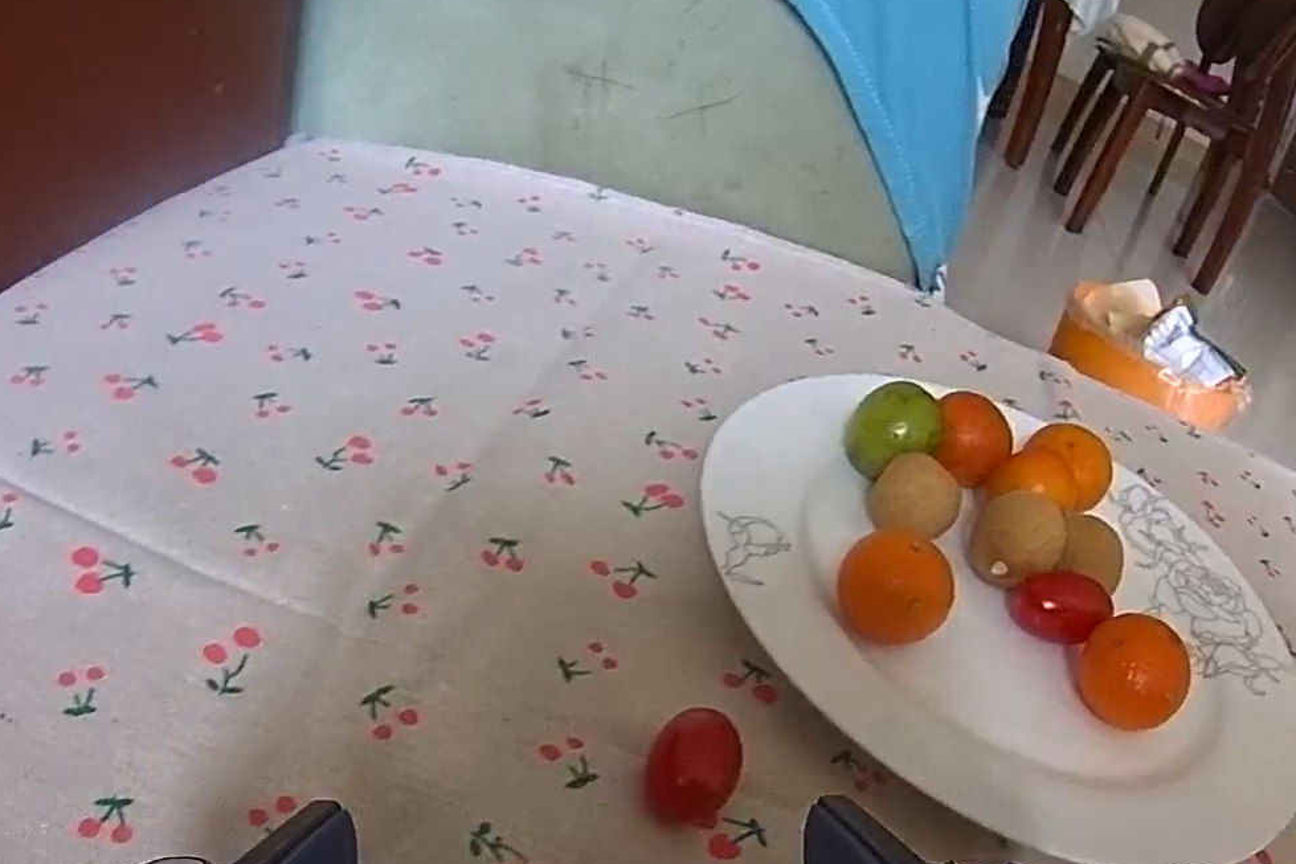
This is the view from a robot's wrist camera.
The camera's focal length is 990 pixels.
Express, in the camera's frame, the shift needed to bring the red cherry tomato at (693, 765) to the location of the green fruit at (899, 420): left/right, up/down, forward/back. Report lengths in centimetres. Positive means right and up and forward. -> (7.4, 8.6, 9.5)
Which side of the image would the white plate at (980, 717) move toward on its way to the red cherry tomato at (693, 765), the left or the right? -> left
Would a person carrying the red cherry tomato at (693, 765) over to the orange fruit at (891, 580) have to move it toward the right or the left side of the photo? -> right
Should the red cherry tomato at (693, 765) go down or up in the frame in order to reach the orange fruit at (891, 580)? -> up
If you start at the green fruit at (899, 420) and move toward the white plate at (980, 717) in the picture, do you go down or up? -> down
Is the red cherry tomato at (693, 765) wider than 4.3 centimetres in width? Return a boolean. -> False
